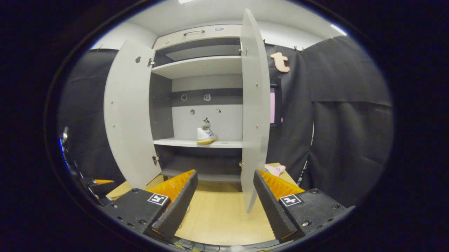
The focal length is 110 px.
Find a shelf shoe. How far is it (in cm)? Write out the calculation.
Pixel: (206, 135)
Endpoints: (196, 140), (212, 131)
Span in the image = sqrt((212 - 196)**2 + (140 - 131)**2) = 18 px
Real span ~ 8.0 cm
Depth = focal length * real span / span in the image = 110 * 8.0 / 18 = 48.9 cm
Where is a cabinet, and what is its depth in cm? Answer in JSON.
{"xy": [196, 87], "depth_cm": 65.0}
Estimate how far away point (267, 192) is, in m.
0.088
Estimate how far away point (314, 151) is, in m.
0.801
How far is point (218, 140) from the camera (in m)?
0.725
